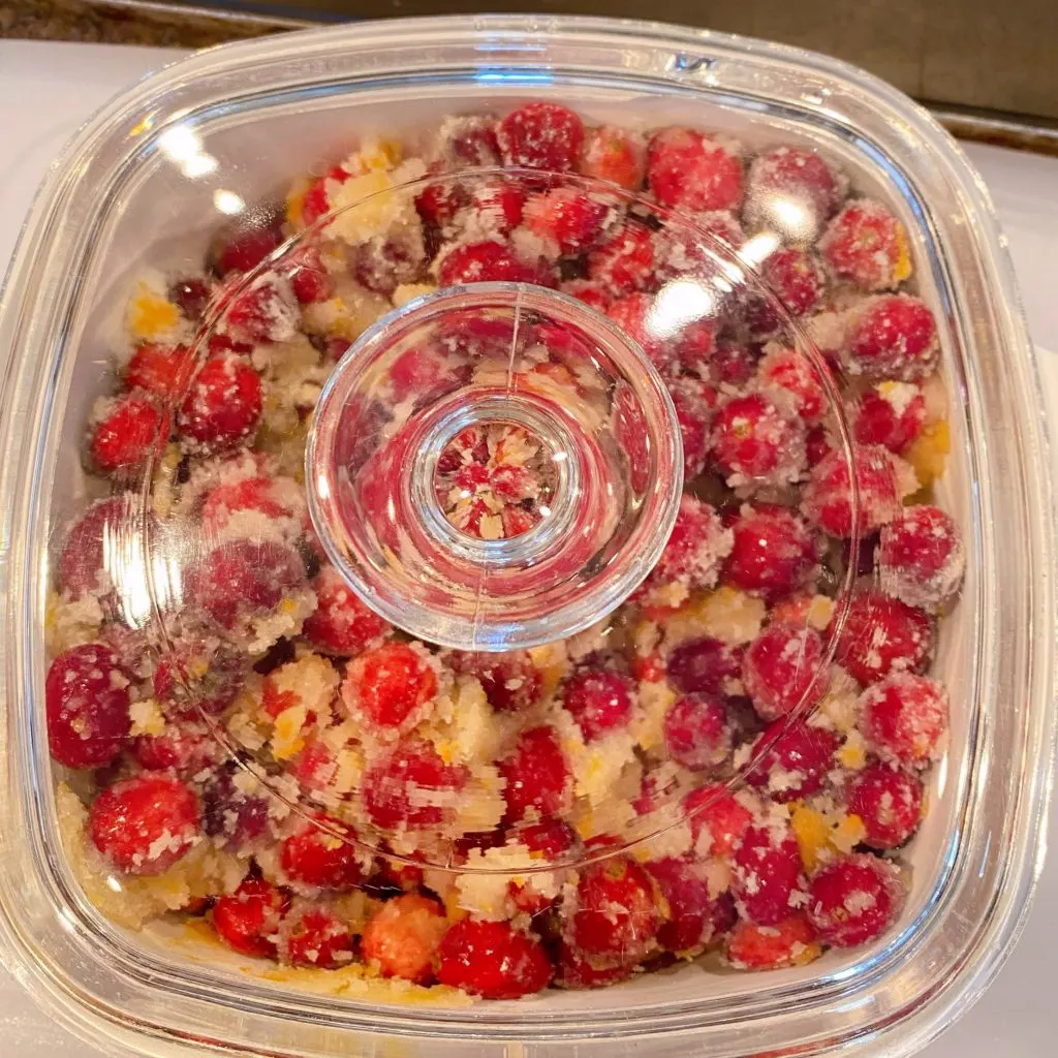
- the sugar-coated cranberry @ (87, 707) distance from lens: 25 cm.
- the pale yellow citrus bit @ (930, 452) to the surface at (382, 294) dist: 10 cm.
- depth of the pale yellow citrus bit @ (930, 452): 27 cm.
- farther from camera (the surface at (308, 3) vs the surface at (231, 584)): The surface at (308, 3).
- direct distance the sugar-coated cranberry @ (87, 707)–the surface at (308, 3): 15 cm.
- depth of the surface at (382, 294): 27 cm.
- the surface at (231, 584) to the surface at (860, 678) dist: 10 cm.
- range to the surface at (860, 678): 27 cm.
